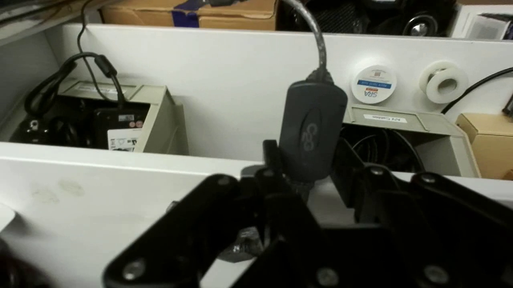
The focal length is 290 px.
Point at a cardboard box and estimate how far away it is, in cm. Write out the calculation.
Pixel: (250, 15)
Edge pixels: (103, 15), (275, 15)
Apparent span = 275 − 103 = 172 px
Actual span ≈ 32.6 cm
Depth = focal length × actual span / apparent span = 290 × 32.6 / 172 = 55.0 cm
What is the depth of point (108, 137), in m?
0.405
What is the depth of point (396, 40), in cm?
43.7
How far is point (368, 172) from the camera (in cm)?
12.6
